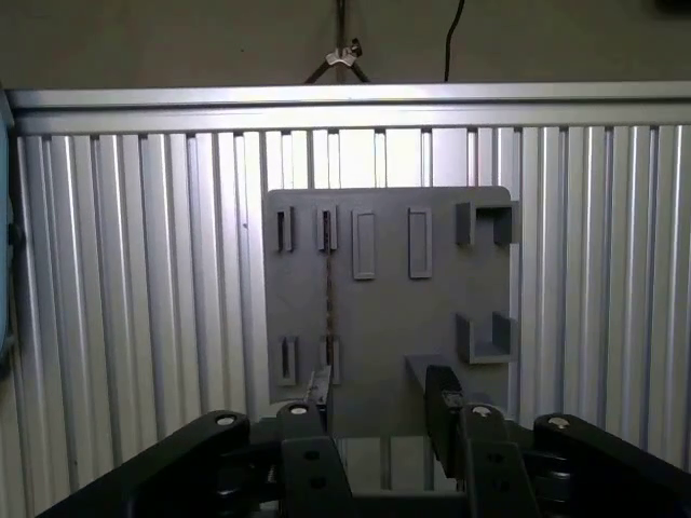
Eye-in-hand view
How far apart are pixel (x=140, y=430) and the grey holder plate @ (x=389, y=313) in real space, point to point?
1: 36 cm
2: 24 cm
Answer:
2
How far apart are pixel (x=238, y=504) and pixel (x=563, y=17) in real space, point to point?
1: 67 cm
2: 136 cm
3: 33 cm
4: 16 cm
Answer:
2
How far apart are pixel (x=251, y=64) and pixel (x=173, y=154) in real space, point to point?
1: 84 cm
2: 122 cm
3: 257 cm
4: 177 cm
Answer:
1
How far apart are pixel (x=586, y=201) and pixel (x=274, y=111) in real space, point to point?
1: 59 cm
2: 28 cm
Answer:
2
Is the grey holder plate @ (x=389, y=313) in front of pixel (x=251, y=64), as seen from the camera?
1: No
2: Yes
Answer:
2
Which is nearer to the camera, would you say: pixel (x=586, y=201) or pixel (x=563, y=17)?
1: pixel (x=563, y=17)
2: pixel (x=586, y=201)
Answer:
2
In this photo, does pixel (x=238, y=504) lie less than 24 cm from the point the shot was taken from?
1: No
2: Yes
Answer:
2
